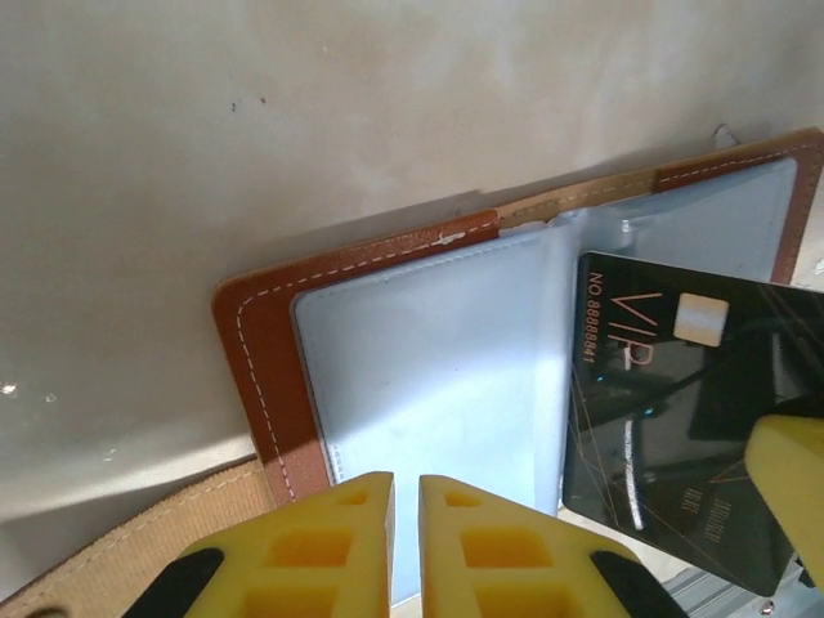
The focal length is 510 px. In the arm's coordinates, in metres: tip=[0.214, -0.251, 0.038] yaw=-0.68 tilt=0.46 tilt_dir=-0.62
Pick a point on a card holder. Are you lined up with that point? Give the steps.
Card holder: pixel (425, 349)
Where the gripper would land: (369, 441)
Offset right in the image ≈ 0.012 m
Offset up in the image ≈ 0.020 m
Image right, in the arm's axes = (cos(yaw), sin(yaw)) = (cos(-0.68), sin(-0.68)) = (0.778, -0.629)
Image up, in the arm's axes = (-sin(yaw), cos(yaw)) = (0.629, 0.778)
Move = offset right × image right + offset up × image up = 0.012 × (0.778, -0.629) + 0.020 × (0.629, 0.778) = (0.022, 0.008) m
Goal = tip + move = (0.214, -0.251) + (0.022, 0.008) = (0.236, -0.243) m
Distance to move = √(0.022² + 0.008²) = 0.023 m
Lined up (within 0.02 m)? 0.023 ≥ 0.02, so no
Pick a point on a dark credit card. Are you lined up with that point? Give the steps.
Dark credit card: pixel (670, 401)
Where the gripper would land: (369, 441)
Offset right in the image ≈ 0.062 m
Offset up in the image ≈ 0.006 m
Image right, in the arm's axes = (cos(yaw), sin(yaw)) = (cos(-0.68), sin(-0.68)) = (0.778, -0.629)
Image up, in the arm's axes = (-sin(yaw), cos(yaw)) = (0.629, 0.778)
Move = offset right × image right + offset up × image up = 0.062 × (0.778, -0.629) + 0.006 × (0.629, 0.778) = (0.052, -0.034) m
Goal = tip + move = (0.214, -0.251) + (0.052, -0.034) = (0.266, -0.285) m
Distance to move = √(0.052² + (-0.034)²) = 0.062 m
Lined up (within 0.02 m)? 0.062 ≥ 0.02, so no
